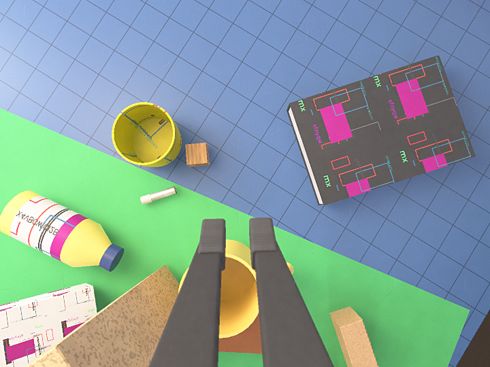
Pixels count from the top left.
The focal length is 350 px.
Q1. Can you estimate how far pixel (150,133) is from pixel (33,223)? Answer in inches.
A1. 6.6

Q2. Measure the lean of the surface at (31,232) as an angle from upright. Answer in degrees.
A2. 78

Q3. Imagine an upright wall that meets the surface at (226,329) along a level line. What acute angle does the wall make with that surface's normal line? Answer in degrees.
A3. 90

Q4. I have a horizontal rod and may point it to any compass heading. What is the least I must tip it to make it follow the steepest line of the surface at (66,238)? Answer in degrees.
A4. 12

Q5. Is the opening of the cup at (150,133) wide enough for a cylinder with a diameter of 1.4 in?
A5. yes

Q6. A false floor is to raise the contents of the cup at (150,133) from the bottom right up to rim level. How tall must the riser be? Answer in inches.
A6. 2.1

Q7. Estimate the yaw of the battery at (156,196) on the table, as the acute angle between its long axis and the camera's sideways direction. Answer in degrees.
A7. 18

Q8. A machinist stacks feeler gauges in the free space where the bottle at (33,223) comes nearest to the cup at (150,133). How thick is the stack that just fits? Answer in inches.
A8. 3.3

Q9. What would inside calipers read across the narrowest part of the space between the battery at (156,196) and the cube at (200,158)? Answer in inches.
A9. 1.2

